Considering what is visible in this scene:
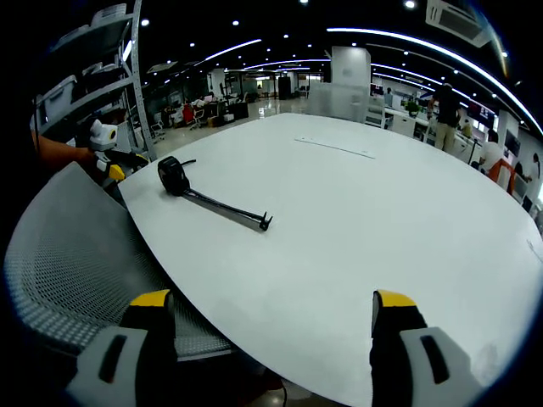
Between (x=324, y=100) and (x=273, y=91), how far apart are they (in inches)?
221.18

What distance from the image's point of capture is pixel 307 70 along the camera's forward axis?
4945 millimetres

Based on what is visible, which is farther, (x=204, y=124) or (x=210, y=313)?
(x=204, y=124)

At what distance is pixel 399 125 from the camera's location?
7.159ft

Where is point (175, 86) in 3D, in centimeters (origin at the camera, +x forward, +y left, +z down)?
(461.9, 358.7, -443.8)

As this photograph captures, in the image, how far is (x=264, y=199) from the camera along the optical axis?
0.349m

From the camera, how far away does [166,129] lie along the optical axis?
4.704 meters

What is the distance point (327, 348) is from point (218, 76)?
7.243 m

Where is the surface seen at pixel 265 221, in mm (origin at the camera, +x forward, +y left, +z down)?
(285, 13, 19)

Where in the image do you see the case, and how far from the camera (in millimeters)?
(173, 175), 358 millimeters

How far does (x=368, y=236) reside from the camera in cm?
25.9

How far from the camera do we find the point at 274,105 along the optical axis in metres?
4.890

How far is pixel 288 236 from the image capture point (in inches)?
10.65

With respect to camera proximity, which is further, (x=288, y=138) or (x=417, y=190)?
(x=288, y=138)

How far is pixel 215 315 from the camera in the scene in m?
0.176

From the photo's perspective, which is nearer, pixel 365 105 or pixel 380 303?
pixel 380 303

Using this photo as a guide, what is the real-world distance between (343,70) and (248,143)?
5.325 metres

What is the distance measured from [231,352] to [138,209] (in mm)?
388
